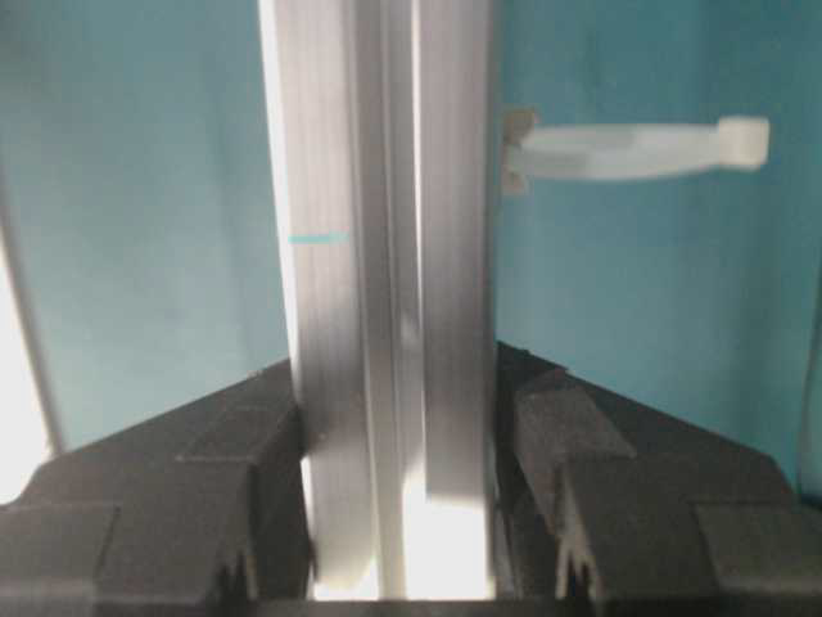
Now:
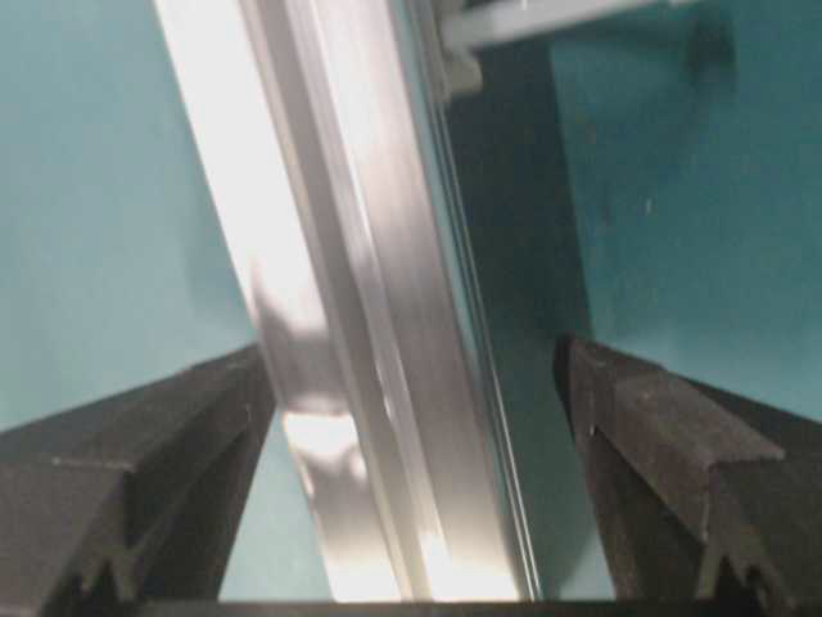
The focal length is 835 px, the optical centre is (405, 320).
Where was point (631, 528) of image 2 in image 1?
on the gripper
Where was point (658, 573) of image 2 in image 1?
on the gripper
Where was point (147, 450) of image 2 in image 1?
on the gripper
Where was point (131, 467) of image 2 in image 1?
on the gripper
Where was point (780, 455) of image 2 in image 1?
on the gripper
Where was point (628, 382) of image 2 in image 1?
on the gripper
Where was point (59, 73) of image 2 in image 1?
out of view
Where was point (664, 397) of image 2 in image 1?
on the gripper
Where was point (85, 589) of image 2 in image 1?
on the gripper
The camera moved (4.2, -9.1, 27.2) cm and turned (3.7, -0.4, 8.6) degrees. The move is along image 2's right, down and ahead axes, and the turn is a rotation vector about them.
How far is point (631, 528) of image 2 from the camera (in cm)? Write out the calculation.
Same point in image 1: it moves with the camera, so can't triangulate
Depth ≈ 12.1 cm
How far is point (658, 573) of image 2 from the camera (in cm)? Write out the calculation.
Same point in image 1: it moves with the camera, so can't triangulate
Depth ≈ 11.5 cm
